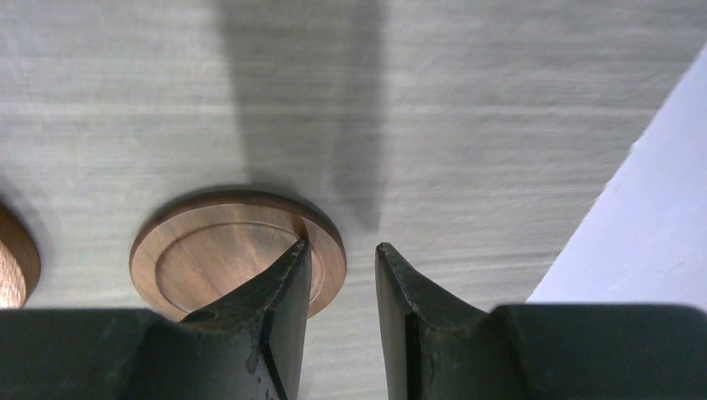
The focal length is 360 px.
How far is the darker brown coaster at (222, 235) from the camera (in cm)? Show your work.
Real size ≈ 8.5 cm
Edges: (130, 257), (344, 252)
Size in pixels = √((344 − 130)² + (257 − 252)²) = 214 px
Distance = focal length × real size ÷ size in pixels = 360 × 8.5 ÷ 214 = 14.3 cm
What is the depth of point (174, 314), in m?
0.162
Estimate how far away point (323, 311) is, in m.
0.193
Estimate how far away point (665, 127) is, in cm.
14.6
